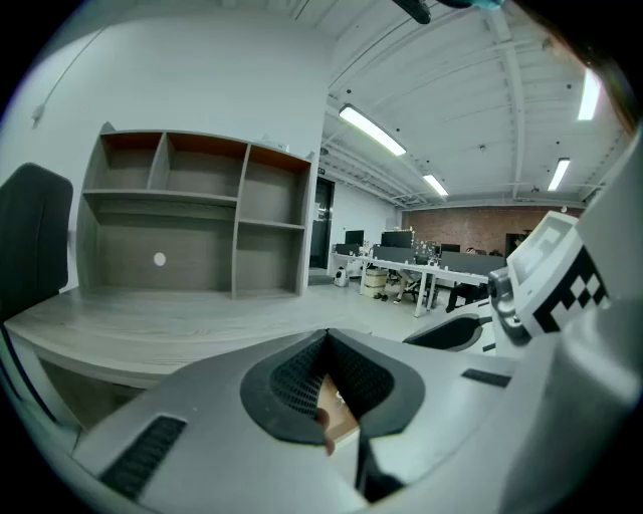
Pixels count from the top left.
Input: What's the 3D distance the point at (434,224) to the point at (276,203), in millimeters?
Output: 5164 millimeters or so.
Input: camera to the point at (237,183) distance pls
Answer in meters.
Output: About 0.533 meters from the camera.
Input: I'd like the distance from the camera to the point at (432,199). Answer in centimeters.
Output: It's roughly 401.9 centimeters from the lens.
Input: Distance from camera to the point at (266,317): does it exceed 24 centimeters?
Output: yes
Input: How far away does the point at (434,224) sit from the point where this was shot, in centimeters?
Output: Depth: 412.4 centimeters.
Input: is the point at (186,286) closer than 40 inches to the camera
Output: yes
